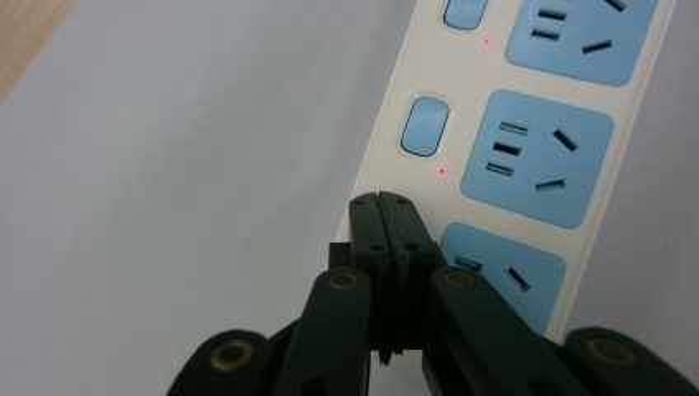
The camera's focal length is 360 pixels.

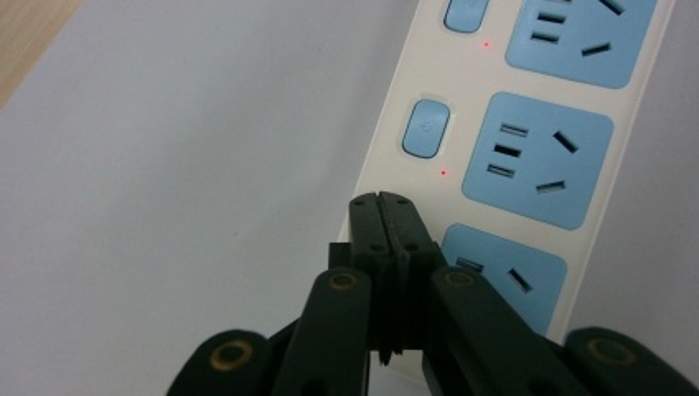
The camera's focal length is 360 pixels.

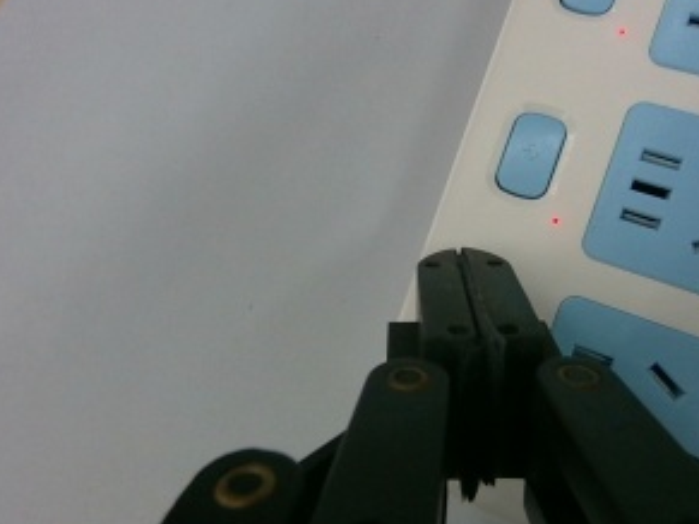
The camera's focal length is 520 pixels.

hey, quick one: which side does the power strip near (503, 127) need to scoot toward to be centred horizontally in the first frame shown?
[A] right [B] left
[B]

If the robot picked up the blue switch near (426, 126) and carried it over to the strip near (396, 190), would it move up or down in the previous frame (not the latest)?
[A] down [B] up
[A]

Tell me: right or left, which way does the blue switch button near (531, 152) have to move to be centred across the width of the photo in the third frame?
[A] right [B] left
[B]

